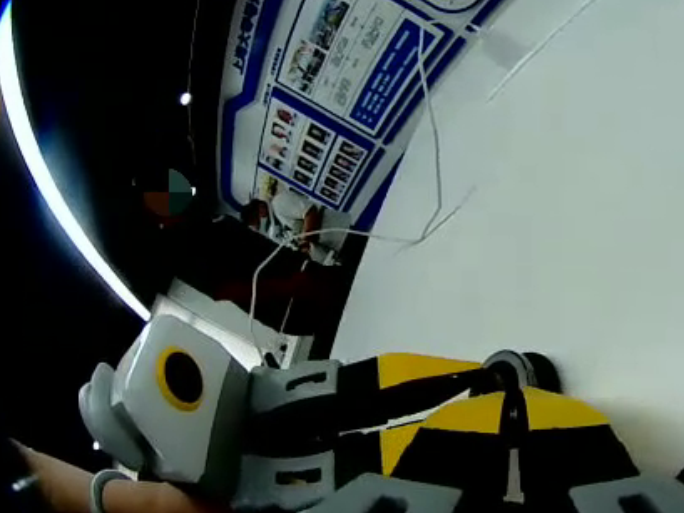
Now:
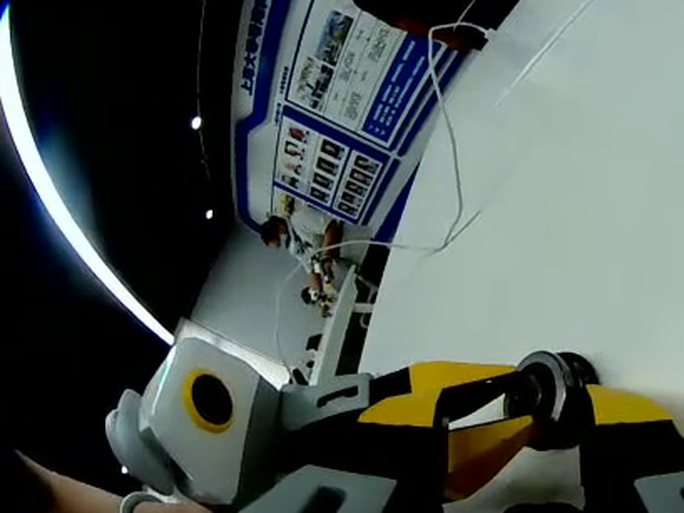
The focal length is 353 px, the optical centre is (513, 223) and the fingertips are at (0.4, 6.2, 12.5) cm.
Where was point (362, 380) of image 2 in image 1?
[331, 366]
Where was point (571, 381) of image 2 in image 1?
[534, 381]
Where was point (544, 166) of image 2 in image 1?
[524, 168]
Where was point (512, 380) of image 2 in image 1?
[477, 376]
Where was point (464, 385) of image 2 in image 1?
[429, 378]
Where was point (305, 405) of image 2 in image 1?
[274, 388]
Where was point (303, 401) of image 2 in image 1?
[272, 384]
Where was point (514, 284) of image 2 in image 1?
[486, 282]
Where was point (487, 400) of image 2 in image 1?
[451, 394]
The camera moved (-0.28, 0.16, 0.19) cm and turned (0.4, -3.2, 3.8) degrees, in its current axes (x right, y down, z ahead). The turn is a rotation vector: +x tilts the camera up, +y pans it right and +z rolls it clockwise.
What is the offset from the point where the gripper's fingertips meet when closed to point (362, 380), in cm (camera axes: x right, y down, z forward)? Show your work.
Match in image 1: (331, 366)
Lens distortion: too large to triangulate
Depth ≈ 14.6 cm
Right of the camera ≈ -7.2 cm
Down from the camera ≈ 7.5 cm
Offset = (right, down, depth) - fingertips = (-7.2, 7.5, 14.6) - (0.4, 6.2, 12.5) = (-7.6, 1.3, 2.1) cm
Between the fingers? no
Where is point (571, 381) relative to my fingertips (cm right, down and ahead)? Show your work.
Match in image 1: (534, 381)
Lens distortion: too large to triangulate
Depth ≈ 12.2 cm
Right of the camera ≈ 2.2 cm
Down from the camera ≈ 5.9 cm
Offset = (right, down, depth) - fingertips = (2.2, 5.9, 12.2) - (0.4, 6.2, 12.5) = (1.8, -0.3, -0.3) cm
Between the fingers? yes
